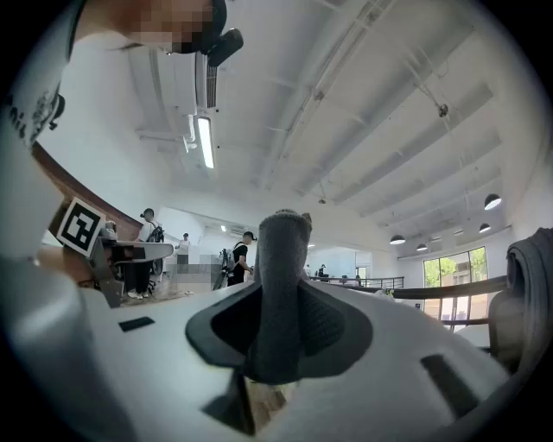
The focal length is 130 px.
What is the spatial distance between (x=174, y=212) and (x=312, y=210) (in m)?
4.64

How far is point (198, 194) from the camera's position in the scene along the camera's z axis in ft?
11.08

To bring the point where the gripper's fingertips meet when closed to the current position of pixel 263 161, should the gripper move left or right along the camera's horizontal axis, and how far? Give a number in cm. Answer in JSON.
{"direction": "left", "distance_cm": 35.9}

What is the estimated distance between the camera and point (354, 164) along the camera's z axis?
2858 millimetres

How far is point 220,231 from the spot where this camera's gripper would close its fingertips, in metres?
6.55

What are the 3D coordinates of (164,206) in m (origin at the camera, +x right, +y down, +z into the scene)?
(-3.264, -0.299, 3.030)

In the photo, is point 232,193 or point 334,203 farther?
point 334,203

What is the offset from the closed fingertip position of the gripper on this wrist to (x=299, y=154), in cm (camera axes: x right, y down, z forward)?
(50.5, -150.1, 271.6)

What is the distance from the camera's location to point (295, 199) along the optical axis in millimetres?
4221

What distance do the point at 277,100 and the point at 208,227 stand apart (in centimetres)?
591.6

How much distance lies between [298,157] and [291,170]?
0.49 m

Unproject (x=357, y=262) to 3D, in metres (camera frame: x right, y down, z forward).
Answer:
(3.602, 2.043, 5.183)

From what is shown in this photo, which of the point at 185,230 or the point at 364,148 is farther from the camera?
the point at 185,230

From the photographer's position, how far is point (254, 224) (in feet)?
11.84

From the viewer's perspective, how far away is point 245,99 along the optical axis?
5.495 ft

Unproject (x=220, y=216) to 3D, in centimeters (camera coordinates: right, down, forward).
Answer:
(-158.8, -2.5, 342.7)

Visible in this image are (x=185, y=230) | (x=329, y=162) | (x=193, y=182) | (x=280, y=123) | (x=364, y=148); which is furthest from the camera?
(x=185, y=230)

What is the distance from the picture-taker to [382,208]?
3911mm

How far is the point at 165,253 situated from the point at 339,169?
3694mm

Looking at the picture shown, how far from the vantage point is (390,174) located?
109.54 inches

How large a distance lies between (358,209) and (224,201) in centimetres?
482.5

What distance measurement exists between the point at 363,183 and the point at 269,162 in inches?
109.04

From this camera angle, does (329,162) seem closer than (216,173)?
Yes

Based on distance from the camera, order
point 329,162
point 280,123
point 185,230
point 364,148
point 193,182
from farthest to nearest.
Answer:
point 185,230 > point 193,182 > point 329,162 > point 364,148 > point 280,123

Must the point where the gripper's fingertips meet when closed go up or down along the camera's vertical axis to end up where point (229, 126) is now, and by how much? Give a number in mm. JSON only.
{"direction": "up", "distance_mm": 1835}

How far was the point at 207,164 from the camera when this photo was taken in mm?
2374

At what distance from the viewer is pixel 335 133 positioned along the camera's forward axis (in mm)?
2178
